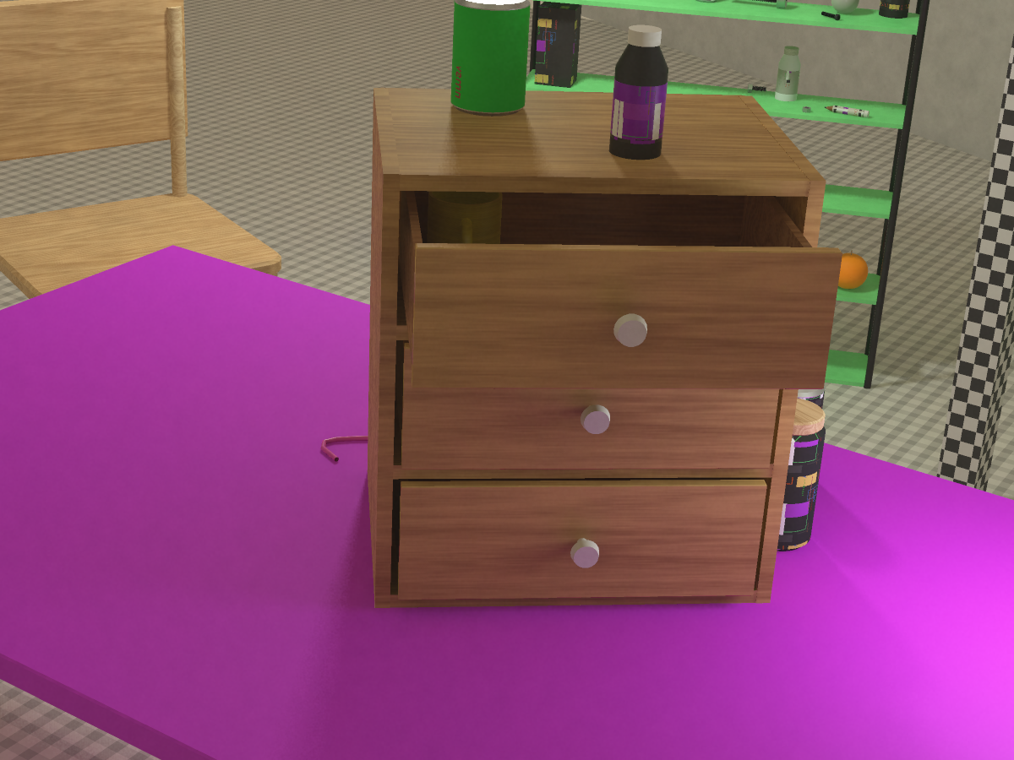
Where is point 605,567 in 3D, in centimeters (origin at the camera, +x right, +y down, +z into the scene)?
(9.6, 18.3, 165.5)

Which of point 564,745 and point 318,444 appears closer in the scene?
point 564,745

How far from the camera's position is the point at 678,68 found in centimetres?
621.6

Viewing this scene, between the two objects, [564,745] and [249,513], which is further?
[249,513]

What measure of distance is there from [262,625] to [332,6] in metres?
5.569

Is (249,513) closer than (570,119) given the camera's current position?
No

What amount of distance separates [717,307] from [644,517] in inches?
11.80

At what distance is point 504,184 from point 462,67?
20.8 centimetres

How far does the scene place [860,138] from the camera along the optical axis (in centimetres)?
549.3

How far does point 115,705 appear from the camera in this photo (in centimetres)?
149.6

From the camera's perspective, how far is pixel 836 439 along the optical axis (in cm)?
345.0

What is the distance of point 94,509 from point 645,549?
23.62 inches

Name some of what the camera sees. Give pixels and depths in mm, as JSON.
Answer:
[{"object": "can", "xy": [490, 56], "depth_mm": 1632}]

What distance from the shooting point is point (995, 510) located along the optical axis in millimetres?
1909

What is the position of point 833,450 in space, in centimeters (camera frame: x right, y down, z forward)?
(39.2, 8.5, 202.8)

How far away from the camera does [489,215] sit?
5.184 ft

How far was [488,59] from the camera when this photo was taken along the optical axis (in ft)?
5.360

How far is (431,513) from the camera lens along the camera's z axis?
63.37 inches
